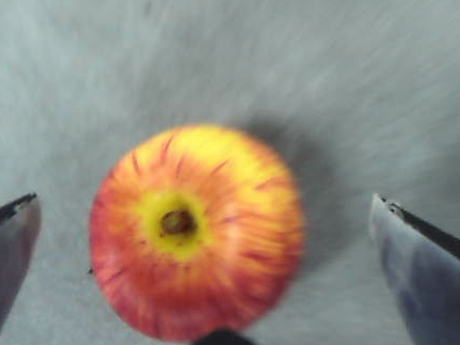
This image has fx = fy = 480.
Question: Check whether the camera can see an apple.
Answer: Yes.

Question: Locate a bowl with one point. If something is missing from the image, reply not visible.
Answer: not visible

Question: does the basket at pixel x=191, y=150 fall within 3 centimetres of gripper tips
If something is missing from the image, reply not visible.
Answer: not visible

